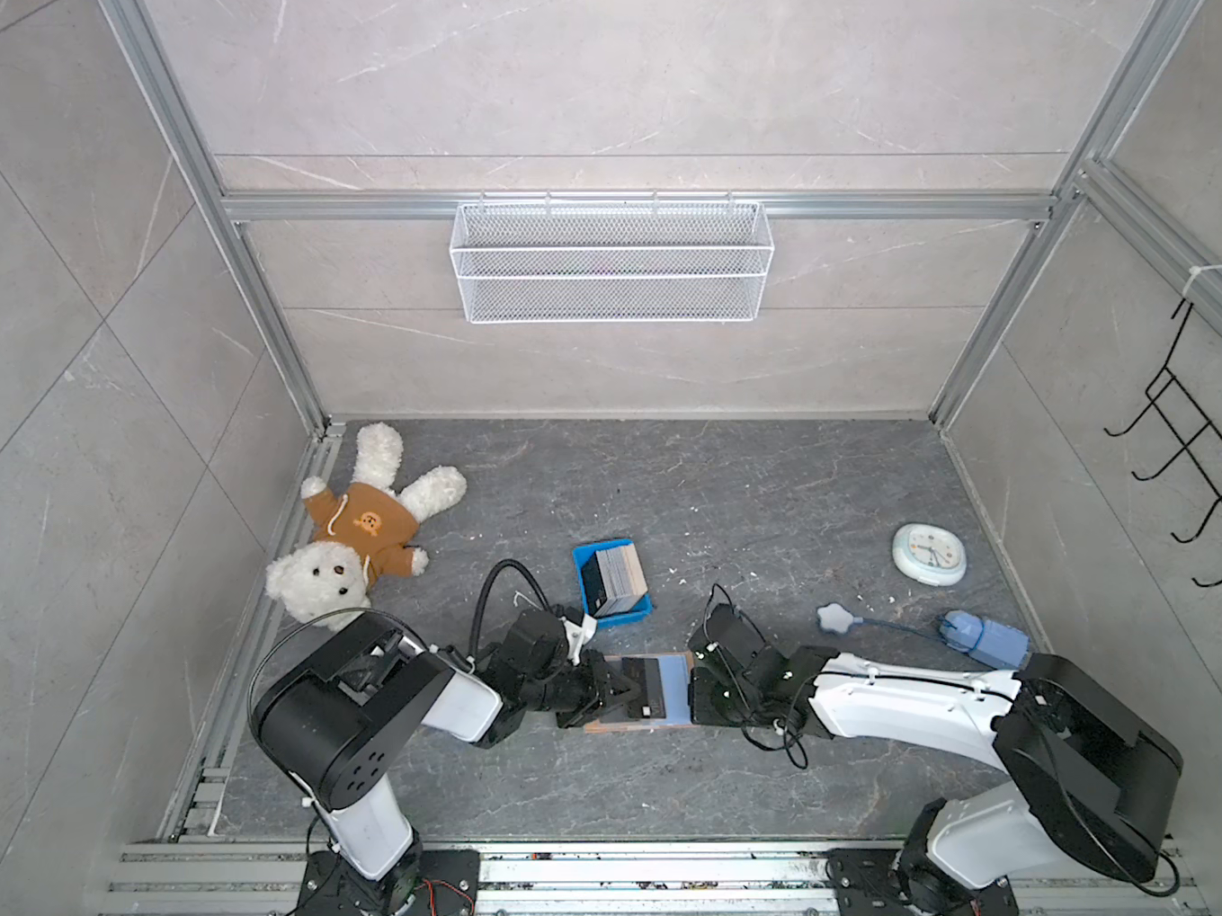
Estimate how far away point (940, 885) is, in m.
0.645
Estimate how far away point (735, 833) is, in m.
0.790
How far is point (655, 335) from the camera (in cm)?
112.8
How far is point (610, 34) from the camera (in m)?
0.782
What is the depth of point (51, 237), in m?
0.664
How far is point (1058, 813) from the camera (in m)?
0.450
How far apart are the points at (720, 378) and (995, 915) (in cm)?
84.9
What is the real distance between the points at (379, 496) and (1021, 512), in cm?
104.7
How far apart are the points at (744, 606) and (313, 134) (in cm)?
89.6
